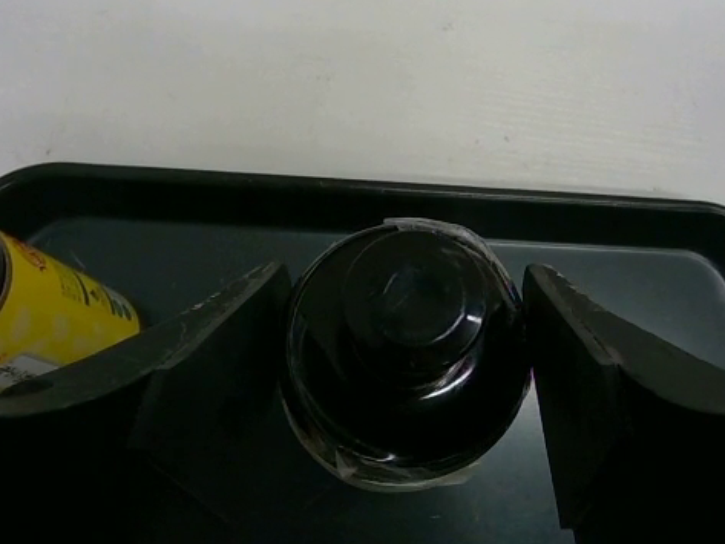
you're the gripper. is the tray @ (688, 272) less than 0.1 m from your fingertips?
no
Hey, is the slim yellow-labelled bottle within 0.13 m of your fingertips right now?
yes
